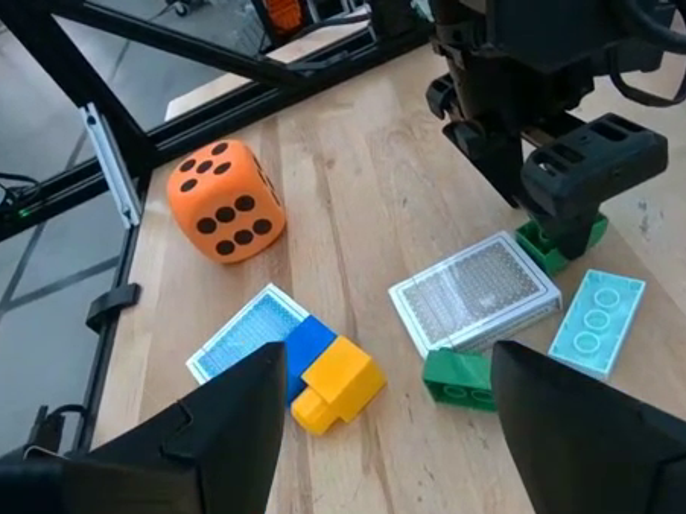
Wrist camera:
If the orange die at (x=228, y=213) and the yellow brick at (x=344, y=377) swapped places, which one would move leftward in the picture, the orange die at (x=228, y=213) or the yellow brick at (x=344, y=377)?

the yellow brick

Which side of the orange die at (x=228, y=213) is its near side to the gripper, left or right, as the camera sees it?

right

